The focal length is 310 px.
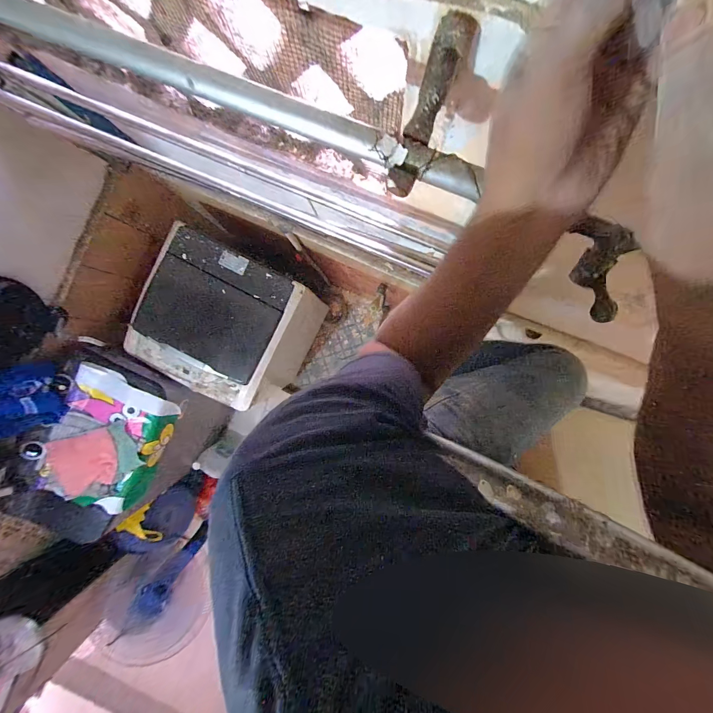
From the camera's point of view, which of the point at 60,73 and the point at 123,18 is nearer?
the point at 123,18

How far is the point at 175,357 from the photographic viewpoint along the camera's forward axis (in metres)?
1.249

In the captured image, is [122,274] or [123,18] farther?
[122,274]

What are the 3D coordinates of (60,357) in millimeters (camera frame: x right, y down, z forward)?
(-1079, 3, 1113)

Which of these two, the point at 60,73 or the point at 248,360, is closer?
the point at 60,73

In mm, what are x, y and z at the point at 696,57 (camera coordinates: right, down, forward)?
(136, -119, 122)

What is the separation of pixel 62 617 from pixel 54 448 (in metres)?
0.958

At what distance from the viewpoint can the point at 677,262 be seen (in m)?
0.149

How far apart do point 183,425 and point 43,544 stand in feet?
3.584

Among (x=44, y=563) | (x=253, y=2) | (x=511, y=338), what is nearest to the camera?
(x=253, y=2)

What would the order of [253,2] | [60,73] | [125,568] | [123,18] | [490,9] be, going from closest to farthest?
1. [490,9]
2. [253,2]
3. [123,18]
4. [60,73]
5. [125,568]

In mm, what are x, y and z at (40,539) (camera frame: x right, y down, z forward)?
(-1640, 948, 1587)

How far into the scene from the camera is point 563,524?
17.7 cm

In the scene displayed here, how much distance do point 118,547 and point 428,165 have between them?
2030mm

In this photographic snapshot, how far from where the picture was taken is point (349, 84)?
381mm

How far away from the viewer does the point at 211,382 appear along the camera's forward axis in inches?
48.32

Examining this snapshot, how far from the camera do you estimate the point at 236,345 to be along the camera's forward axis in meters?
1.223

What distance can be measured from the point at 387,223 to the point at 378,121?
16.6 centimetres

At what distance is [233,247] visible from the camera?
1.242 m

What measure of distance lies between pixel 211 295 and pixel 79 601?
165.8 centimetres

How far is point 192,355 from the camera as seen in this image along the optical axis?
1.196 m

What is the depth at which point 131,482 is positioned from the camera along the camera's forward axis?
1283mm

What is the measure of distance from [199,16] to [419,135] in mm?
360
